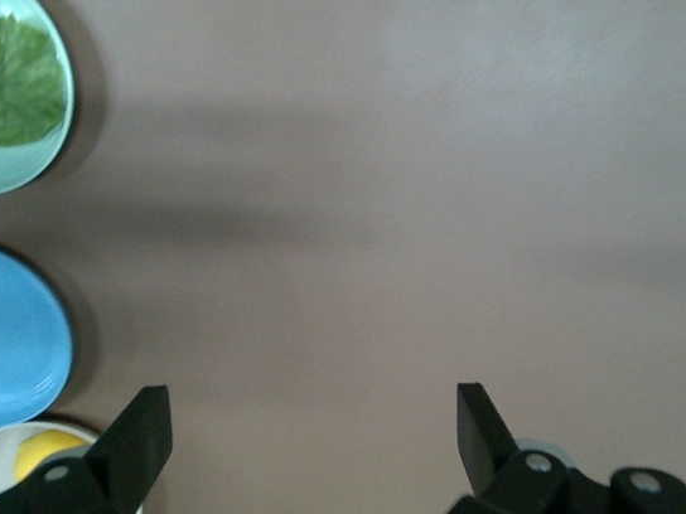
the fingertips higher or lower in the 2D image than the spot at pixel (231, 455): Higher.
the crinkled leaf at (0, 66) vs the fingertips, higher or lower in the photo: Higher.
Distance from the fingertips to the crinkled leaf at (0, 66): 419 millimeters.
